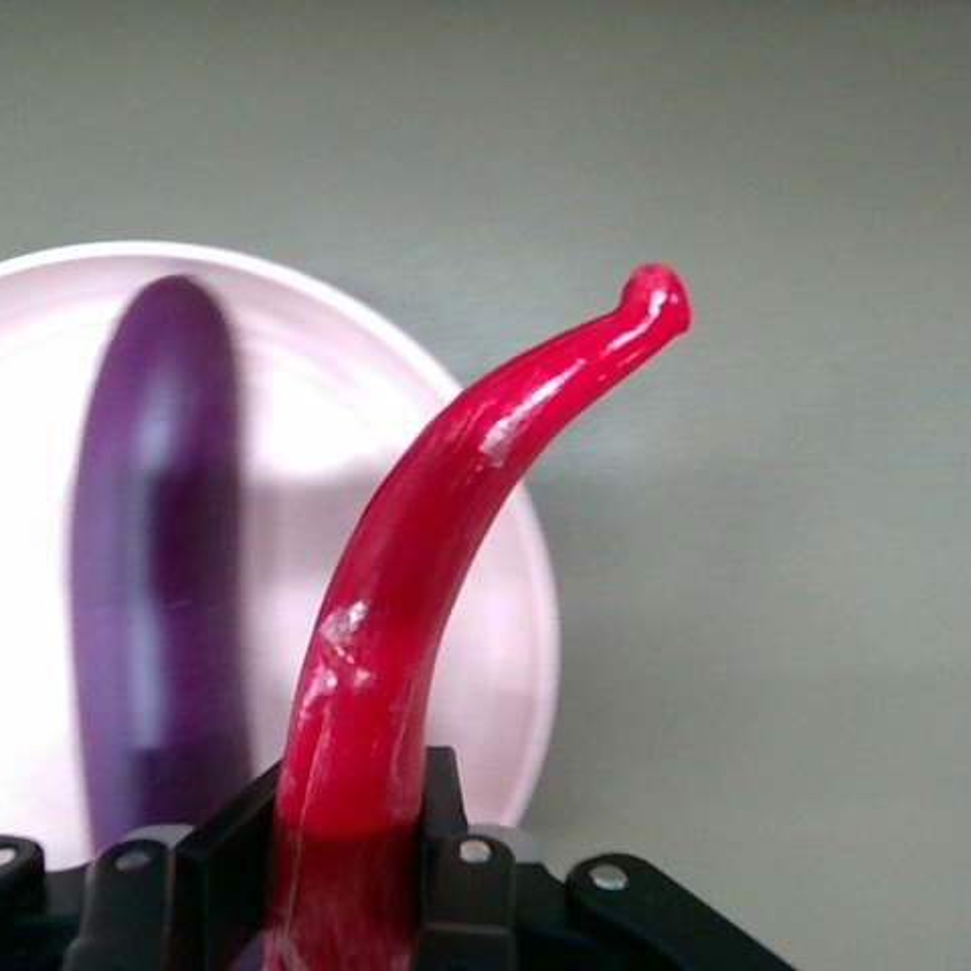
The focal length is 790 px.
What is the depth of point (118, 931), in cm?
9.2
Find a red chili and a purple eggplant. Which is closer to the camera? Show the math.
Red chili: pixel (342, 895), depth ≈ 11.3 cm
Purple eggplant: pixel (156, 484), depth ≈ 17.5 cm
Depths: 11.3 < 17.5
Closer: red chili
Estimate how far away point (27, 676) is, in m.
0.20
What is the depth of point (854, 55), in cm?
21.5
